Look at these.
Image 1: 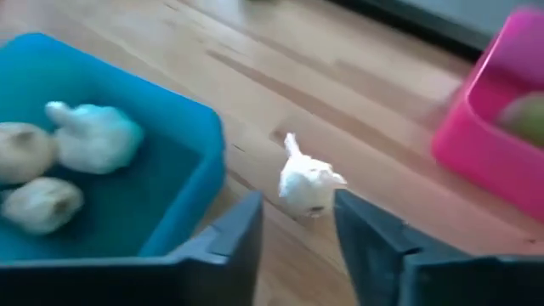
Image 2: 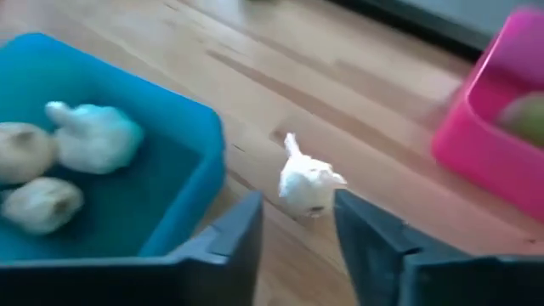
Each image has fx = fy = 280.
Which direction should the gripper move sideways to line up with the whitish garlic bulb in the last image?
left
